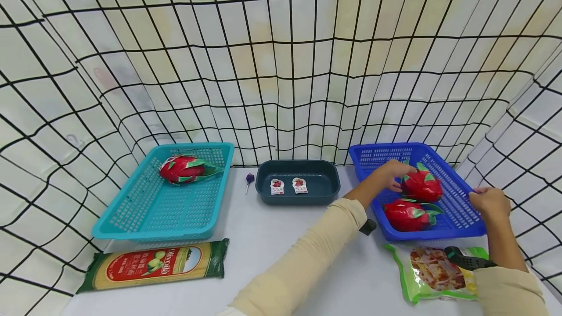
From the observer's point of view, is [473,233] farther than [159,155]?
No

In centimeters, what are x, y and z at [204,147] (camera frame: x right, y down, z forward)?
(-28.5, -3.6, 70.7)

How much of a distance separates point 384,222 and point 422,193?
6.78 inches

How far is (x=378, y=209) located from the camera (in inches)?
19.95

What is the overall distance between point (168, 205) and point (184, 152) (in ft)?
0.63

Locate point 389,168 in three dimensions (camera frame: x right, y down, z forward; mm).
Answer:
(218, 25, 472)

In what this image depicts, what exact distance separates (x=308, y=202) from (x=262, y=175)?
0.18m

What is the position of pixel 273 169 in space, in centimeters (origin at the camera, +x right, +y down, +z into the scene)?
(-5.7, 4.3, 71.7)

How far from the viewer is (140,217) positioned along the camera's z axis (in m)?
0.57

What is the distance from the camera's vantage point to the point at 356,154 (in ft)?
2.21

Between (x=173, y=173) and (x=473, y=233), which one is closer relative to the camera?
(x=473, y=233)

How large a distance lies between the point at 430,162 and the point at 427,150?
0.04m

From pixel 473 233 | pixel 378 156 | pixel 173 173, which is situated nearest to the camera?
pixel 473 233

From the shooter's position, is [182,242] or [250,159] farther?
[250,159]

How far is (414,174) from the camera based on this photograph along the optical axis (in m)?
0.61

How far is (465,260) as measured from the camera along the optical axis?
1.278 ft

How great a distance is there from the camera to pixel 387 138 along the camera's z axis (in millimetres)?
694

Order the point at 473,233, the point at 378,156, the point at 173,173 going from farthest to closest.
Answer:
the point at 378,156 → the point at 173,173 → the point at 473,233

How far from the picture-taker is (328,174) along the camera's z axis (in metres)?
0.70

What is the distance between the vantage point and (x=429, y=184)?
563 millimetres

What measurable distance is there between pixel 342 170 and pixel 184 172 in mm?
505

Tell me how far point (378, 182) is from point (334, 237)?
0.566 feet

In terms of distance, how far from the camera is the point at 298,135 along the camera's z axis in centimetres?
68.6
